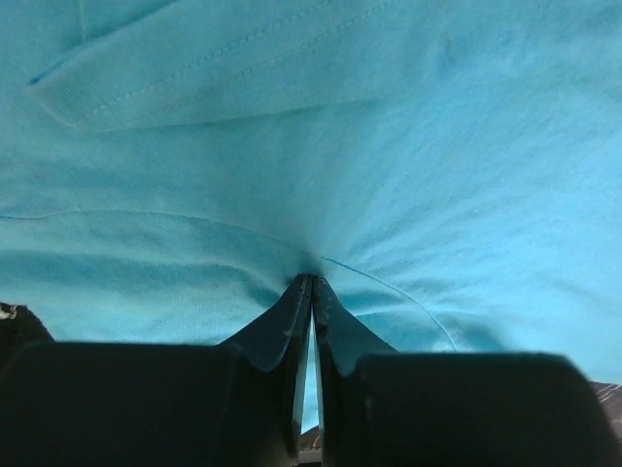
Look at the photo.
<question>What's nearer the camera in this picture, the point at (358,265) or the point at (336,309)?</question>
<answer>The point at (336,309)</answer>
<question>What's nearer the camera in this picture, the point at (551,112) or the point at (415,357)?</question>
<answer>The point at (415,357)</answer>
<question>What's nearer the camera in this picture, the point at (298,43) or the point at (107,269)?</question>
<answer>The point at (298,43)</answer>
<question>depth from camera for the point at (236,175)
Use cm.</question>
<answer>~12.1 centimeters</answer>
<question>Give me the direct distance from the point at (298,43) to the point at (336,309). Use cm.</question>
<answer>~7.4 centimeters</answer>
